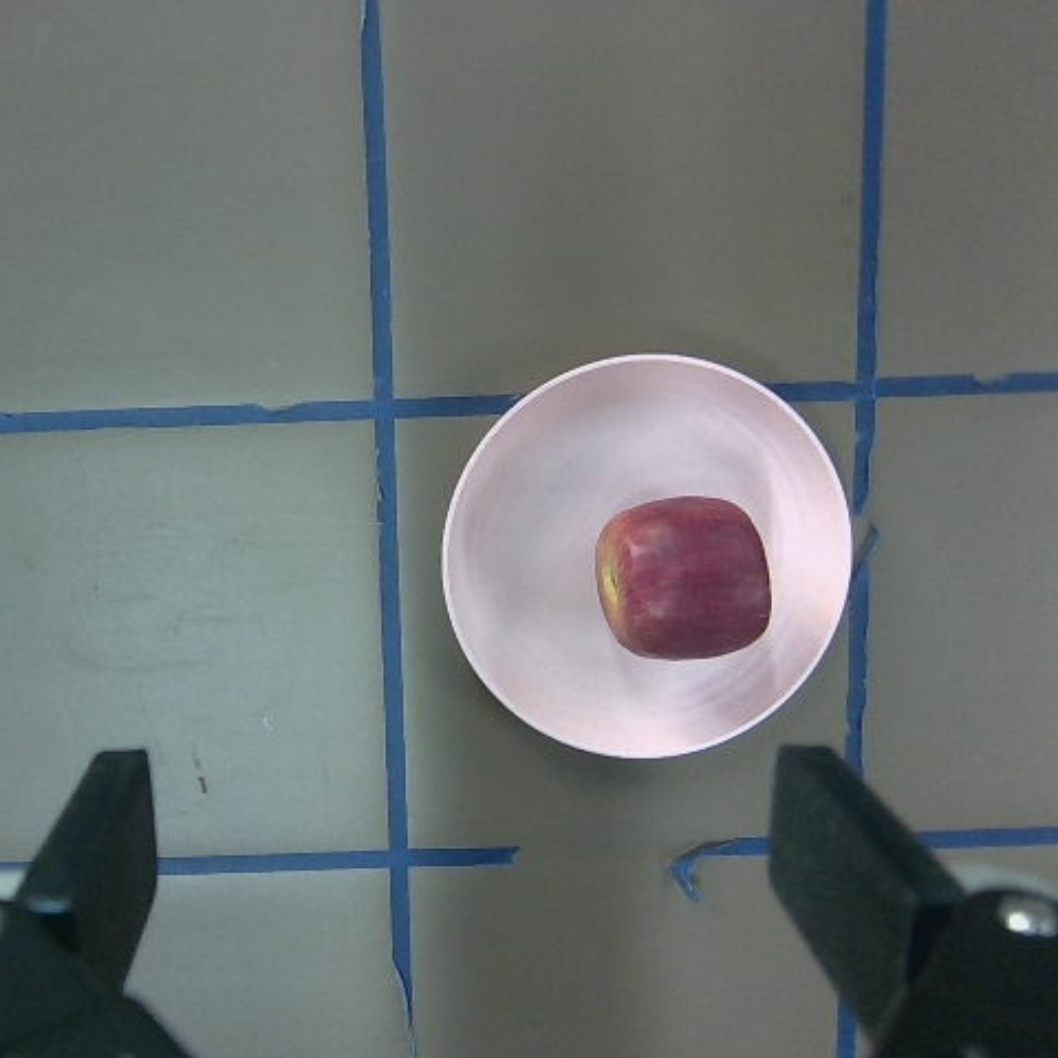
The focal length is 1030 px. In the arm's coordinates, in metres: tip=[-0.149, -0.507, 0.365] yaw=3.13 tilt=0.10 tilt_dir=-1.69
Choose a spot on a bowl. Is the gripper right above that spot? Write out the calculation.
Bowl: pixel (616, 435)
Going straight down, the gripper lands at: (418, 525)
Offset right in the image ≈ 0.096 m
Offset up in the image ≈ 0.044 m
Image right, in the arm's axes = (cos(yaw), sin(yaw)) = (cos(3.13), sin(3.13)) = (-1.000, 0.012)
Image up, in the arm's axes = (-sin(yaw), cos(yaw)) = (-0.012, -1.000)
Move = offset right × image right + offset up × image up = 0.096 × (-1.000, 0.012) + 0.044 × (-0.012, -1.000) = (-0.097, -0.043) m
New position = tip + move = (-0.149, -0.507) + (-0.097, -0.043) = (-0.246, -0.550) m
Distance to move = √((-0.097)² + (-0.043)²) = 0.106 m
Lined up (within 0.02 m)? 0.106 ≥ 0.02, so no
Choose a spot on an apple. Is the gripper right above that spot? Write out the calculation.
Apple: pixel (679, 563)
Going straight down, the gripper lands at: (418, 525)
Offset right in the image ≈ 0.110 m
Offset up in the image ≈ -0.010 m
Image right, in the arm's axes = (cos(yaw), sin(yaw)) = (cos(3.13), sin(3.13)) = (-1.000, 0.012)
Image up, in the arm's axes = (-sin(yaw), cos(yaw)) = (-0.012, -1.000)
Move = offset right × image right + offset up × image up = 0.110 × (-1.000, 0.012) + (-0.010) × (-0.012, -1.000) = (-0.110, 0.011) m
New position = tip + move = (-0.149, -0.507) + (-0.110, 0.011) = (-0.259, -0.496) m
Distance to move = √((-0.110)² + 0.011²) = 0.111 m
Lined up (within 0.02 m)? 0.111 ≥ 0.02, so no
